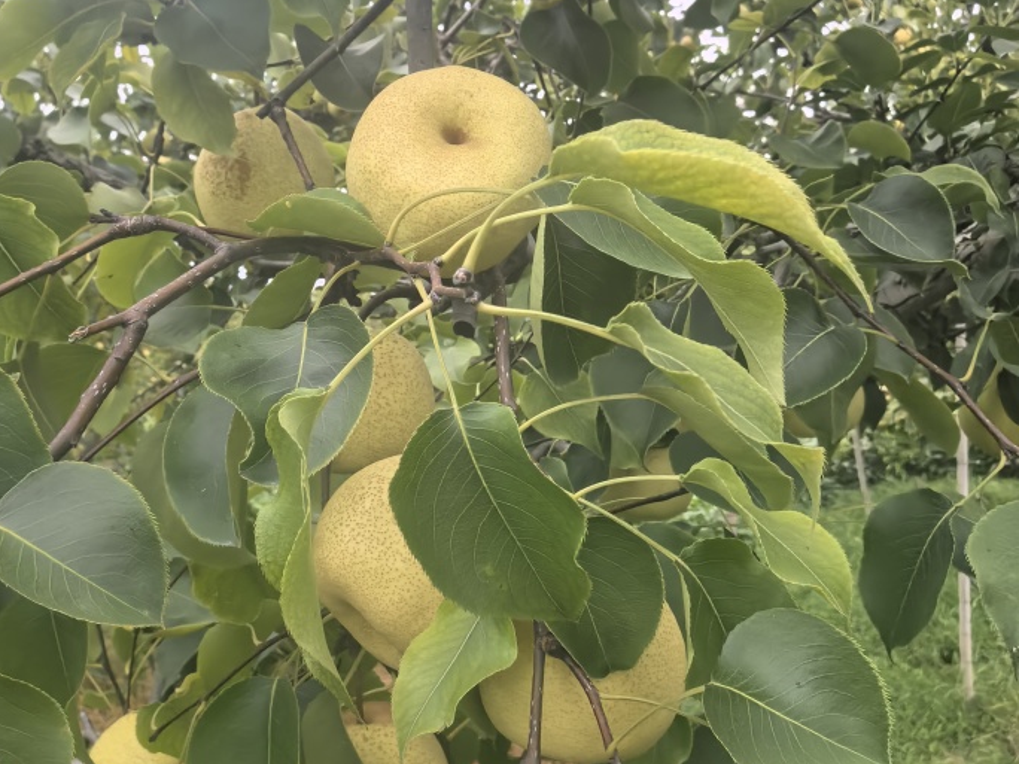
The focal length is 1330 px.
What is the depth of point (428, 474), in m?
0.443
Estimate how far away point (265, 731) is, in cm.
56.8
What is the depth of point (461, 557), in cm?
44.2
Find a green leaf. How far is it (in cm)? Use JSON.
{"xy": [700, 177], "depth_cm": 40.2}
